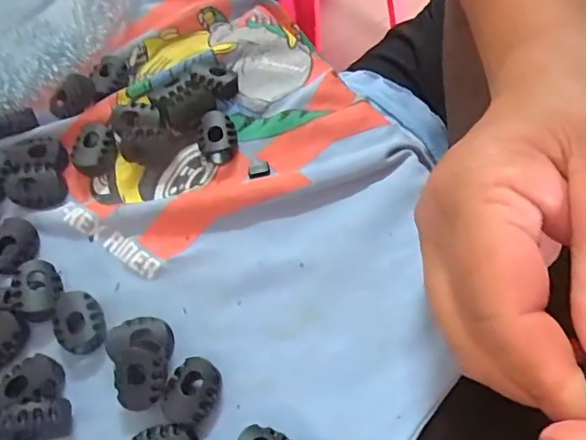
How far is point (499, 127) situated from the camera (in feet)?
0.48

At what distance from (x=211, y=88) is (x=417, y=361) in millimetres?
145

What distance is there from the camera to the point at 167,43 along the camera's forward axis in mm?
255

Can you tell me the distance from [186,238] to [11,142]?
0.09 meters

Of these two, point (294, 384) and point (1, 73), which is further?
point (1, 73)

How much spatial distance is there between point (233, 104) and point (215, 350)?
4.28 inches

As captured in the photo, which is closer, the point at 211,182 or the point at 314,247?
the point at 314,247

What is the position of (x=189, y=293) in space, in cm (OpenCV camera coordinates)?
(-3.9, 2.8, 19.6)

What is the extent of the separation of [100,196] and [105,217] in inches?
0.69

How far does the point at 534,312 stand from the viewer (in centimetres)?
12.3

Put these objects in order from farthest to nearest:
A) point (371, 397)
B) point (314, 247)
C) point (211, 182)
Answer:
point (211, 182) → point (314, 247) → point (371, 397)

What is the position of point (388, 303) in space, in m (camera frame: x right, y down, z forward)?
(0.035, 0.030, 0.187)

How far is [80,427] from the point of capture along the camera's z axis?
17.7cm

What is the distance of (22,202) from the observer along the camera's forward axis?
0.707 ft

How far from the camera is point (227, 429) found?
6.75 inches

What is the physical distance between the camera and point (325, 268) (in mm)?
194

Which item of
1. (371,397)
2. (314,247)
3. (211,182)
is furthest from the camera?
(211,182)

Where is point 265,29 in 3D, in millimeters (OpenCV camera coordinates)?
(-14, -92, 251)

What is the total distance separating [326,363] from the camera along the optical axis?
0.18 m

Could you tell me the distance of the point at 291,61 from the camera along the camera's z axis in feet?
0.80

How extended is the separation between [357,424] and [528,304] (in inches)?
2.89

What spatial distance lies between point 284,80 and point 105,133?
83 millimetres

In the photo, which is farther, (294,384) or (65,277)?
(65,277)
